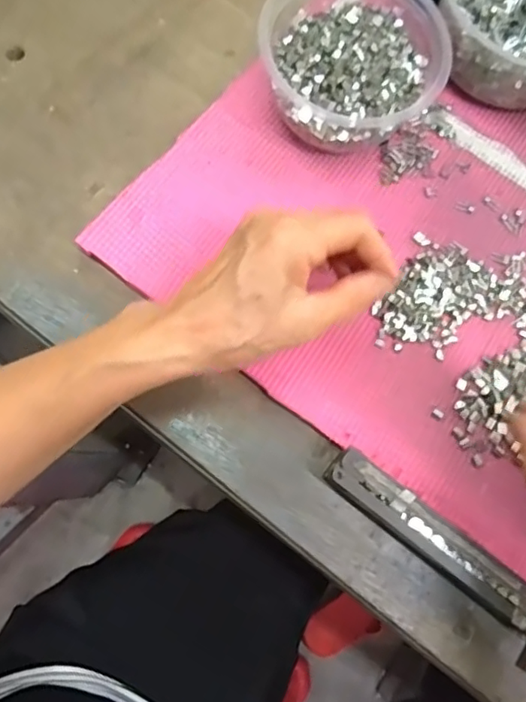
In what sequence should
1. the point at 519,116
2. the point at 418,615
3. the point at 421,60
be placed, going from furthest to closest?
the point at 519,116, the point at 421,60, the point at 418,615

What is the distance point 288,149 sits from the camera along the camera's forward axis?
39.5cm

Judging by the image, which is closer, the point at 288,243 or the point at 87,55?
the point at 288,243

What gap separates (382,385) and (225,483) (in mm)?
113

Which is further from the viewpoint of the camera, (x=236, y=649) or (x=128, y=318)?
(x=236, y=649)

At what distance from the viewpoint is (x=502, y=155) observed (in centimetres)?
40.7

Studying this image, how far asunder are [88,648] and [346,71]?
519 mm

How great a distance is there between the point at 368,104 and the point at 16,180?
232 mm

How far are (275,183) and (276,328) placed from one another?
141mm

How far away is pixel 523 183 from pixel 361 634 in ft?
2.623

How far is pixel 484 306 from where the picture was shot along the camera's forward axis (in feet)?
1.221

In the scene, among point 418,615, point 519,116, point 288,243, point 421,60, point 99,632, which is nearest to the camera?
point 288,243

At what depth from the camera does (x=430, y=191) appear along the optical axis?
1.289ft

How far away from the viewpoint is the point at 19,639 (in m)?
0.497

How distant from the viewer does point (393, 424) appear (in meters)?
0.352

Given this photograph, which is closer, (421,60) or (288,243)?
(288,243)

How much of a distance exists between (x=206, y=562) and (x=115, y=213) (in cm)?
36.4

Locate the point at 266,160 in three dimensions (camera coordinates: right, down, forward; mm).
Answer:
(2, -128, 392)

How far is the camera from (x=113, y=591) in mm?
546

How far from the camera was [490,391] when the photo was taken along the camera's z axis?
13.98 inches

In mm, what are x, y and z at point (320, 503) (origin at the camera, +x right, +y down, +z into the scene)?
(35, 91, 349)

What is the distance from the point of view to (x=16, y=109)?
1.308 feet

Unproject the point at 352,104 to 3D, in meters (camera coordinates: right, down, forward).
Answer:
(0.056, -0.153, 0.363)
